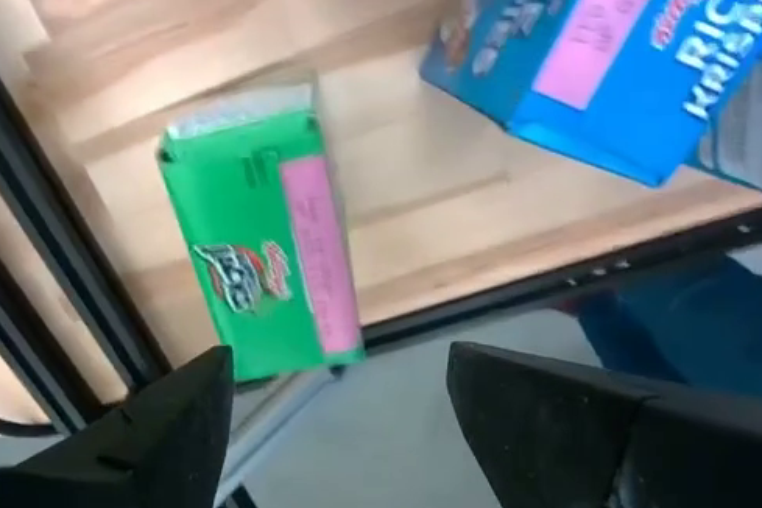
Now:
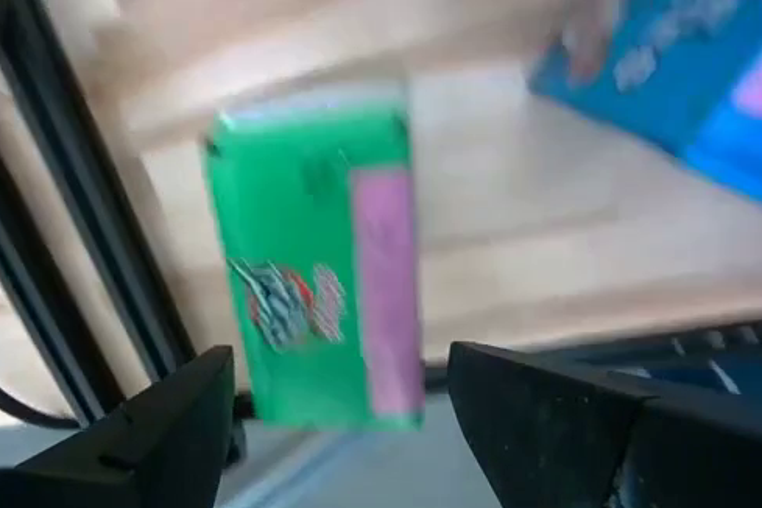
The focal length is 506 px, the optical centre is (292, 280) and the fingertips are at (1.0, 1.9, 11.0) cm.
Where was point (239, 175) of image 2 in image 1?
[191, 176]
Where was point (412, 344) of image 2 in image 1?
[348, 293]
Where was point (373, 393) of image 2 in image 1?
[321, 336]
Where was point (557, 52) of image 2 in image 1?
[437, 44]
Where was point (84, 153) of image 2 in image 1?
[31, 172]
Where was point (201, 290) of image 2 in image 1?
[155, 285]
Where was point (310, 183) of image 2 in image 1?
[249, 176]
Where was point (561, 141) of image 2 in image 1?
[448, 123]
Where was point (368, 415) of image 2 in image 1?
[319, 354]
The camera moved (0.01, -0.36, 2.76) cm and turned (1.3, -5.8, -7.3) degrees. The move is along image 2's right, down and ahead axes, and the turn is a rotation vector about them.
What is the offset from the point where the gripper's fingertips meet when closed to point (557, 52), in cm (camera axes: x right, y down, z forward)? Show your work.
Match in image 1: (437, 44)
Lens distortion: small
Corrected for the turn = (437, 44) rotated by (-1.3, 5.8, 7.3) degrees = (522, 73)
Shift in x = 522 − 557 = -35 px
Pixels from centre = 522 − 292 = 230 px
Depth = (focal length × move right − pixels from centre × move ahead) / shift = (506 × 0.01 − 230 × 2.76) / (-35) = (5.06 − 634.8) / (-35) = -629.74 / (-35) = 18.0 cm
Right of the camera = (x − centre x) × depth / focal length = (557 − 292) × 18.0 / 506 = 9.4 cm
Down from the camera = (y − centre y) × depth / focal length = (52 − 280) × 18.0 / 506 = -8.1 cm
From the fingertips = (right, down, depth) − fingertips = (9.4, -8.1, 18.0) − (1.0, 1.9, 11.0) = (8.4, -10.0, 7.0) cm
Would closing now pinch that exact spot? no
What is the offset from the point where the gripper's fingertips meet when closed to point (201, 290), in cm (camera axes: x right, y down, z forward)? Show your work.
Match in image 1: (155, 285)
Lens distortion: small
Corrected for the turn = (155, 285) rotated by (-1.3, 5.8, 7.3) degrees = (208, 282)
Shift in y = 282 − 290 = -8 px, too small to triangulate
Depth ≈ 26.1 cm
Right of the camera = (x − centre x) × depth / focal length = (201 − 292) × 26.1 / 506 = -4.7 cm
Down from the camera = (y − centre y) × depth / focal length = (290 − 280) × 26.1 / 506 = 0.5 cm
From the fingertips = (right, down, depth) − fingertips = (-4.7, 0.5, 26.1) − (1.0, 1.9, 11.0) = (-5.7, -1.4, 15.1) cm
Would closing now pinch that exact spot? no
